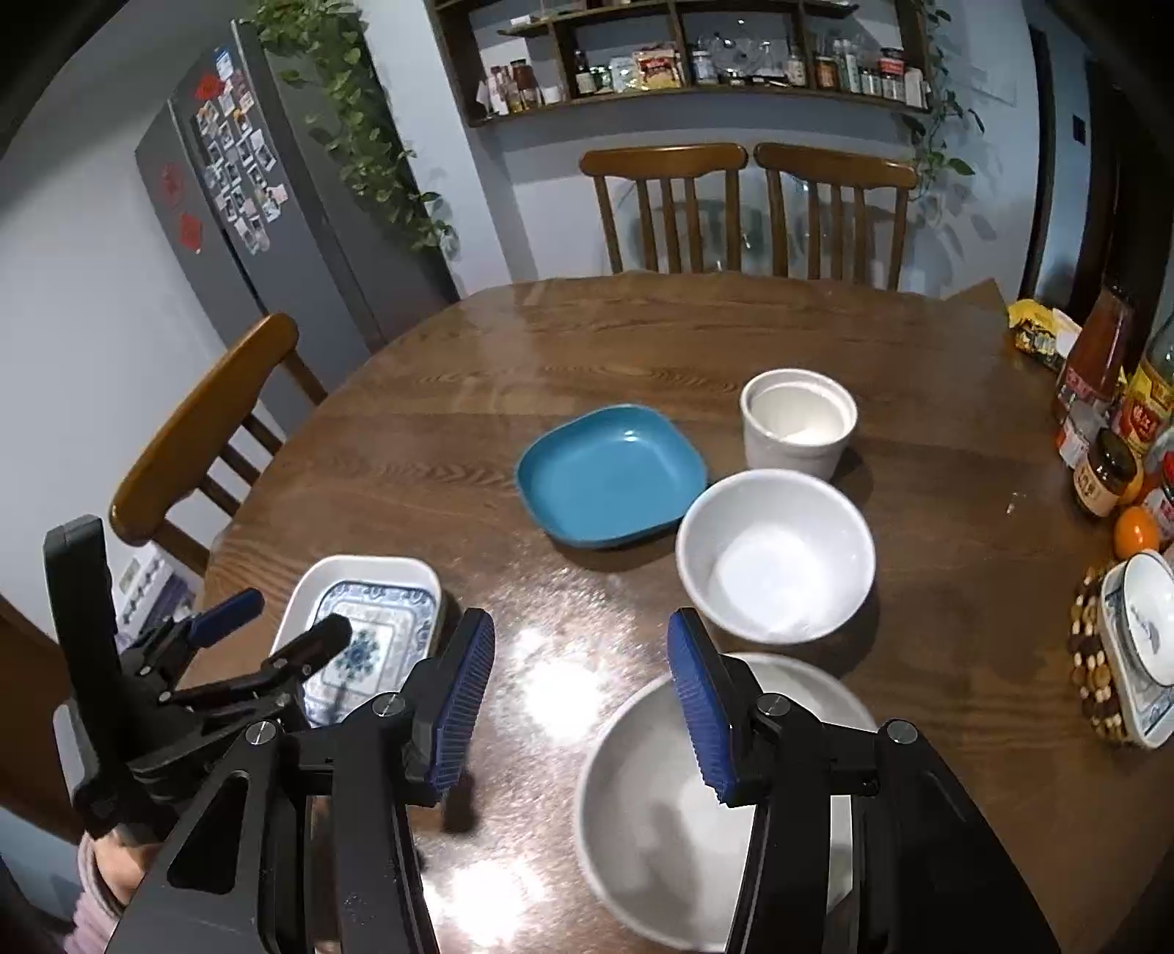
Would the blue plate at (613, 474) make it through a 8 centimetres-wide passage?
No
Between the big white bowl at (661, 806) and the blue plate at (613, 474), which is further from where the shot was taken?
The blue plate
